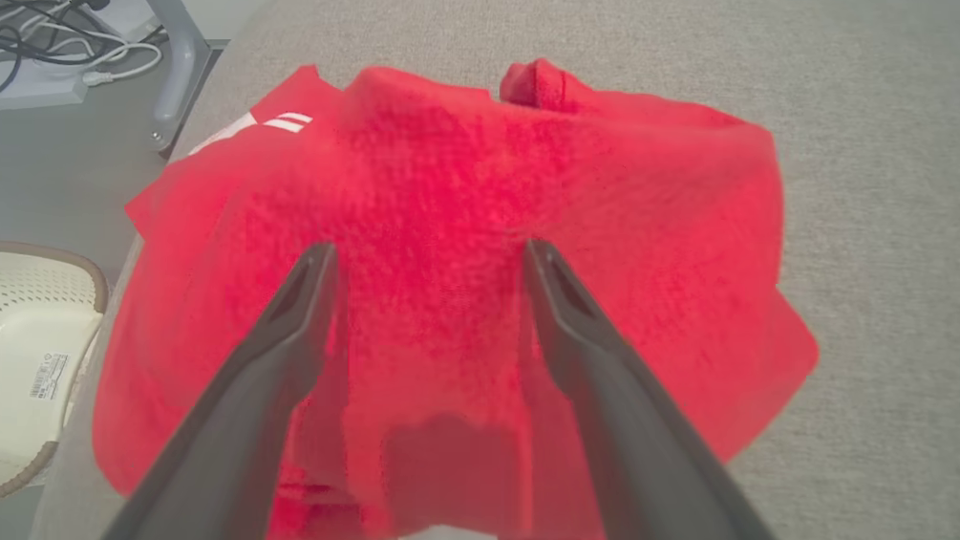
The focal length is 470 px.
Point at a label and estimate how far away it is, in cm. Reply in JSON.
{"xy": [54, 360], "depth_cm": 57.1}
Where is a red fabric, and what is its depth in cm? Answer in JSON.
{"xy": [424, 174], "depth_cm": 10.4}
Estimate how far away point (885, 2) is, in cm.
28.0
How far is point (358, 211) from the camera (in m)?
0.108
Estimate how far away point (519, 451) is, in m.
0.112
